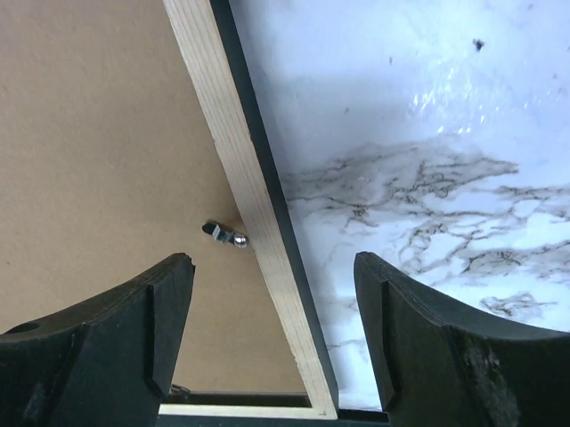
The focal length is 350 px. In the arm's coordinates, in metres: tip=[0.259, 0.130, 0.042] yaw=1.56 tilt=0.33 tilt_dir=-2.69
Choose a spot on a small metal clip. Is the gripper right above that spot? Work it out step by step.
Small metal clip: pixel (223, 235)
Going straight down, the gripper lands at: (278, 242)
Offset right in the image ≈ -0.030 m
Offset up in the image ≈ -0.005 m
Image right, in the arm's axes = (cos(yaw), sin(yaw)) = (cos(1.56), sin(1.56)) = (0.011, 1.000)
Image up, in the arm's axes = (-sin(yaw), cos(yaw)) = (-1.000, 0.011)
Move = offset right · image right + offset up · image up = -0.030 · (0.011, 1.000) + (-0.005) · (-1.000, 0.011) = (0.005, -0.030) m
Goal = tip + move = (0.259, 0.130) + (0.005, -0.030) = (0.264, 0.100) m
Length of the move = √(0.005² + (-0.030)²) = 0.030 m
Lined up (within 0.02 m)? 0.030 ≥ 0.02, so no
